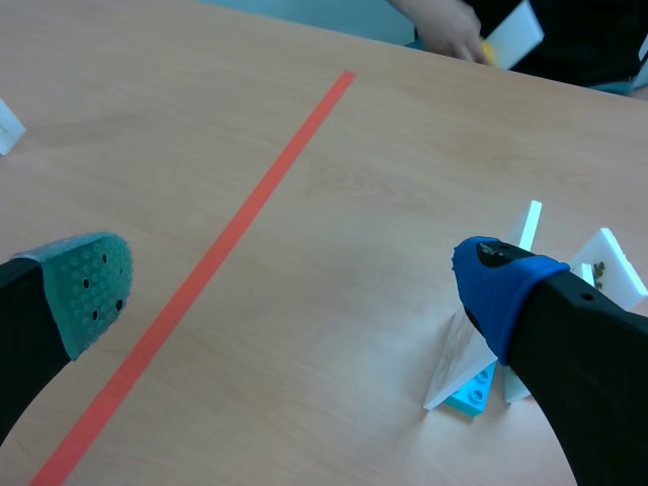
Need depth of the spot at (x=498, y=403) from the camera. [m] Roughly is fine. Maybe 0.31 m.
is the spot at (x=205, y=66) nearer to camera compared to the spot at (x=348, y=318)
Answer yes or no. No
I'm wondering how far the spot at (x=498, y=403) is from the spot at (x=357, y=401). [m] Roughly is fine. The distance is about 0.11 m.
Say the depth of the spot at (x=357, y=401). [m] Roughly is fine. Roughly 0.31 m.
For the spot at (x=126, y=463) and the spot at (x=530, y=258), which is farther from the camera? The spot at (x=126, y=463) is deeper.
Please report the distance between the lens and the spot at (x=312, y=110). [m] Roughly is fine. About 0.50 m.
